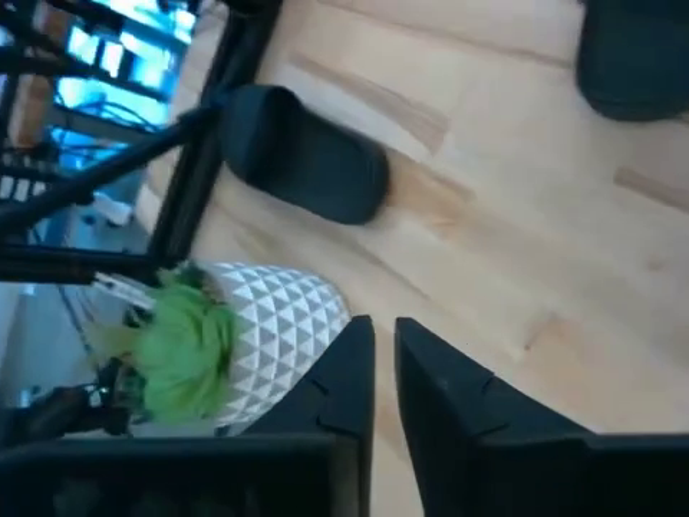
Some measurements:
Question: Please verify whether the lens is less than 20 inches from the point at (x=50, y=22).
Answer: no

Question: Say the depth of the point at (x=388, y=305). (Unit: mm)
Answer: around 396 millimetres

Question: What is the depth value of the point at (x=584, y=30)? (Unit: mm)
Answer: around 281 millimetres

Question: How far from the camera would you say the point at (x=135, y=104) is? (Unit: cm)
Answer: around 242.6 centimetres

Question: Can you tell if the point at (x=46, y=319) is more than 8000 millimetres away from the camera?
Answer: no

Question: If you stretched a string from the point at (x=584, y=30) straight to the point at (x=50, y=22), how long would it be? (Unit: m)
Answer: around 1.406 metres

